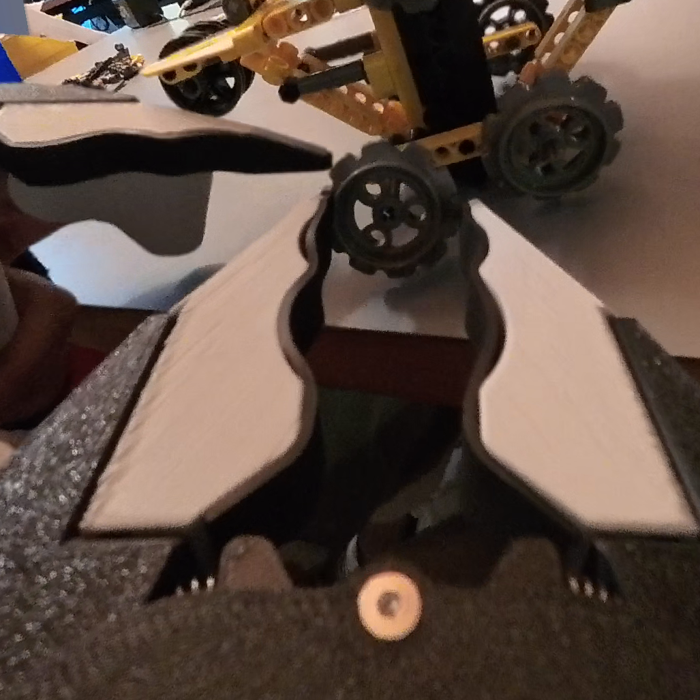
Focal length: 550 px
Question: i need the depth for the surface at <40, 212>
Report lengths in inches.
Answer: 7.4 inches

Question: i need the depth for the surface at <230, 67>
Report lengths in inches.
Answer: 7.0 inches

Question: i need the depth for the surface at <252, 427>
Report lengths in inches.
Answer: 3.1 inches

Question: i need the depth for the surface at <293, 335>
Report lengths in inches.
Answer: 3.9 inches

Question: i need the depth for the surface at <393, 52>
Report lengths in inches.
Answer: 6.2 inches

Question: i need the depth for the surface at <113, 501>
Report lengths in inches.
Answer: 2.8 inches

